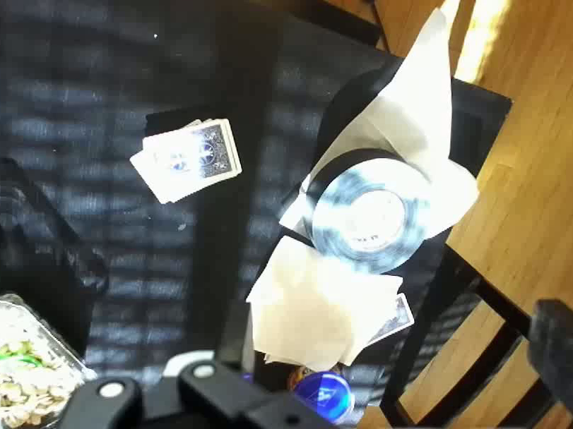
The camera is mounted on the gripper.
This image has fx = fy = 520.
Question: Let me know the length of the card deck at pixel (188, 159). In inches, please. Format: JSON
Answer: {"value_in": 4.3}

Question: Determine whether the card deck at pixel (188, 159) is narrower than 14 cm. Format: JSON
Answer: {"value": true}

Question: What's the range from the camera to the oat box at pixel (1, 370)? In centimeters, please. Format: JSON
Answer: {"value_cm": 60.4}

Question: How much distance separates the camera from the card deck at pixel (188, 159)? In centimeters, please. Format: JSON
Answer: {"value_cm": 58.5}

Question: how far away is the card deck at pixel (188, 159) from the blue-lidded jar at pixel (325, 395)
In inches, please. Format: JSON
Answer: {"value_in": 14.9}

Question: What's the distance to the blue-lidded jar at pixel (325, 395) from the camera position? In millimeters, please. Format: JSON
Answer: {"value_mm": 736}

